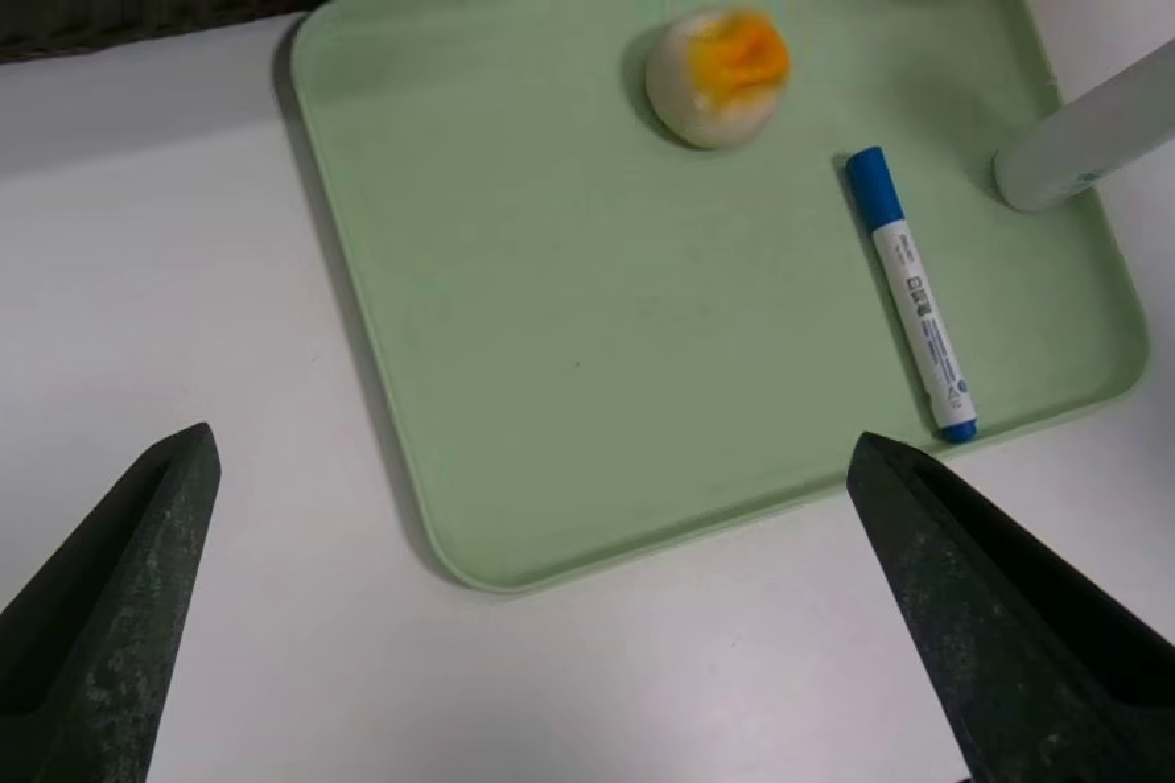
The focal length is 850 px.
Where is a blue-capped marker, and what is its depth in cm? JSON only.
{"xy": [911, 291], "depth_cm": 39.6}
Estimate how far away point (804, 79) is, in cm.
41.9
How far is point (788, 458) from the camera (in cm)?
38.7
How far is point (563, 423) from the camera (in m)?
0.371
